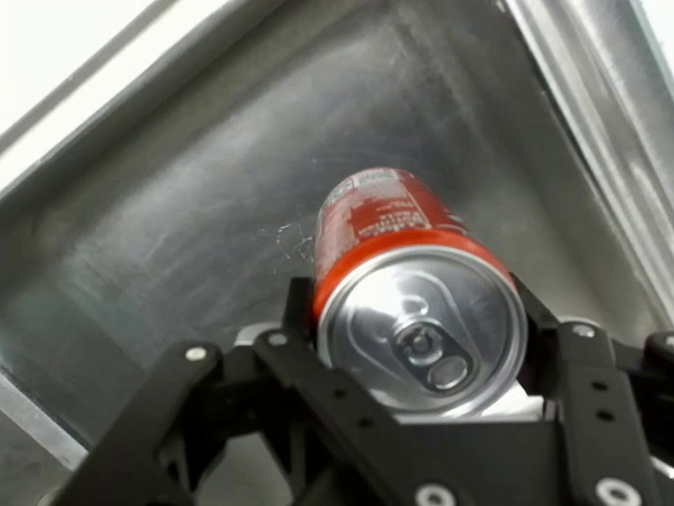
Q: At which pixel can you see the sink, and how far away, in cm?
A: (189, 190), 40.4 cm
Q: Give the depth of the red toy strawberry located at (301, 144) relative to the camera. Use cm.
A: This image doesn't seem to have a red toy strawberry in it.
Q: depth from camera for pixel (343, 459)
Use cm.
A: Approximately 8.3 cm.
